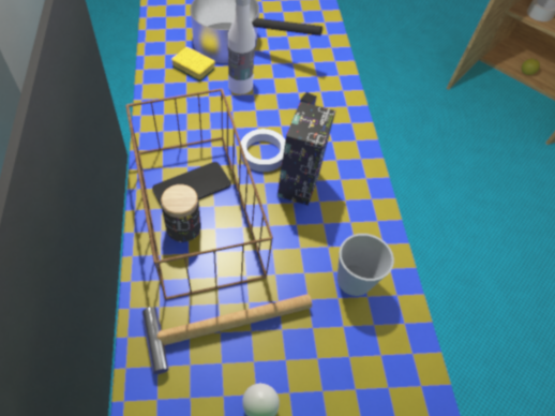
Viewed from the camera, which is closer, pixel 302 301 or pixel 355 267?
pixel 302 301

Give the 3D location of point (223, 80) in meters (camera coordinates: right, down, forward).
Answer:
(-0.133, -0.311, 1.163)

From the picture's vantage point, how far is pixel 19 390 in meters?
0.746

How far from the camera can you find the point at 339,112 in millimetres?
1129

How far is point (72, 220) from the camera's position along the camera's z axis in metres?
1.107

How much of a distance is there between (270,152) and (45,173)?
483mm

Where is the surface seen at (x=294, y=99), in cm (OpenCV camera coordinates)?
(3.8, -25.7, 114.3)

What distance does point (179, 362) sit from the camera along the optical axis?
2.485 ft

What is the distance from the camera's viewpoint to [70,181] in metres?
1.110

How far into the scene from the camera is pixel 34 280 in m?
0.846

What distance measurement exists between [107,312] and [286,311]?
2.720 ft

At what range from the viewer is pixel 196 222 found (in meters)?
0.860

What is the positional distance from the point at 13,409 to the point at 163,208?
42.2 centimetres

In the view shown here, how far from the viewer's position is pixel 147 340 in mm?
755

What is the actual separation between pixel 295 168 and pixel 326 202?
125mm
